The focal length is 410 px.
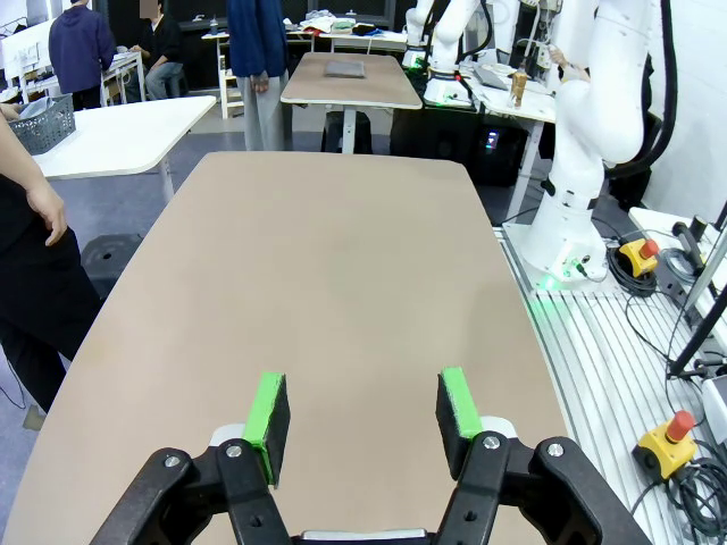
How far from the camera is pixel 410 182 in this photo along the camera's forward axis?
0.817 metres

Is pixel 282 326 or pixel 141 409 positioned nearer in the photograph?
pixel 141 409

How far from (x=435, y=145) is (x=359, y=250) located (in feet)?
4.639

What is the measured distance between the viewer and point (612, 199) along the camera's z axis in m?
2.725

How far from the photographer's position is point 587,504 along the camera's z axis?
0.232 ft

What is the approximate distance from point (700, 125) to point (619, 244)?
2.054 metres

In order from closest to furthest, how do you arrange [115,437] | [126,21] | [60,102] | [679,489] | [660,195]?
[115,437] → [679,489] → [60,102] → [660,195] → [126,21]

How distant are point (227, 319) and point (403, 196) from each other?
0.417 meters

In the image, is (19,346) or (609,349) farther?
(19,346)

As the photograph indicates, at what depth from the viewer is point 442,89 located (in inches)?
67.60

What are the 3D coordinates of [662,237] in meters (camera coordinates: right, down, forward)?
(0.842, -0.120, 0.926)

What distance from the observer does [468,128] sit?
1.799 m

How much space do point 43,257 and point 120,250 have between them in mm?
774

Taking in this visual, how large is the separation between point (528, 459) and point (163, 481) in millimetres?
91

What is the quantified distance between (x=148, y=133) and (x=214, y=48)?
11.440 ft

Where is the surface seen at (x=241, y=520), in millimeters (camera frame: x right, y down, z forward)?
(-25, 50, 73)

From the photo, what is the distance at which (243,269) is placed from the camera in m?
0.583

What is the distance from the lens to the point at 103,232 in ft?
7.078

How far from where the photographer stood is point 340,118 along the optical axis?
243.3 centimetres

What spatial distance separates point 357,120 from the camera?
2.437 meters

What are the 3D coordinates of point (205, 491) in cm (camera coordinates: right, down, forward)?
(-3.8, 5.2, 8.8)

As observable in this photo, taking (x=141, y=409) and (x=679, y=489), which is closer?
(x=141, y=409)

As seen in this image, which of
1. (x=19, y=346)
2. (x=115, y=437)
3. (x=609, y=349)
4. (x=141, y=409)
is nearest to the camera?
(x=115, y=437)
